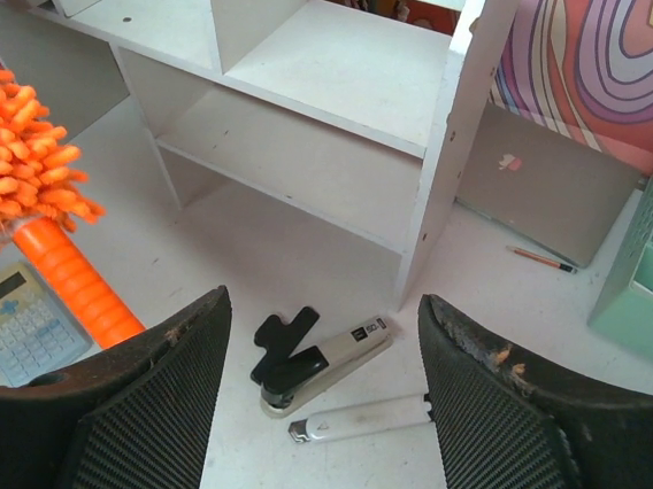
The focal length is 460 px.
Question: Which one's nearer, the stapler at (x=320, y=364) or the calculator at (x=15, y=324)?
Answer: stapler

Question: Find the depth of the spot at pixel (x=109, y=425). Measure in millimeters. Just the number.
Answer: 68

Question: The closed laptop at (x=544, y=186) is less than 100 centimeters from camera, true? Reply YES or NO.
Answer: YES

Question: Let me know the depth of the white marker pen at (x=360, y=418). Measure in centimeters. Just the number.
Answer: 44.0

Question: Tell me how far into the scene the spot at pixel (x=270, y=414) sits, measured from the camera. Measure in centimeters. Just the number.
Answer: 45.4

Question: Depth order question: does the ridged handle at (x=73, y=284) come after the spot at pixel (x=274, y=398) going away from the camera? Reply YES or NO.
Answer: NO

